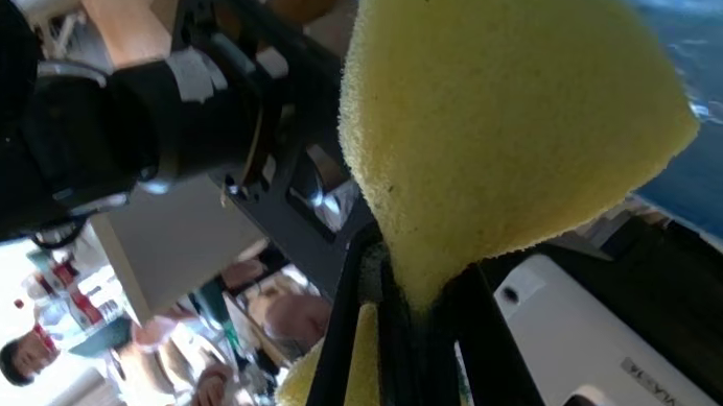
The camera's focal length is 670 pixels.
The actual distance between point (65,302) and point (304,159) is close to 137 centimetres.
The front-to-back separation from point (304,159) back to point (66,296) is 115 centimetres.
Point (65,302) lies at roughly 163 centimetres from the camera.
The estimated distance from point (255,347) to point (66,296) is 58 centimetres.
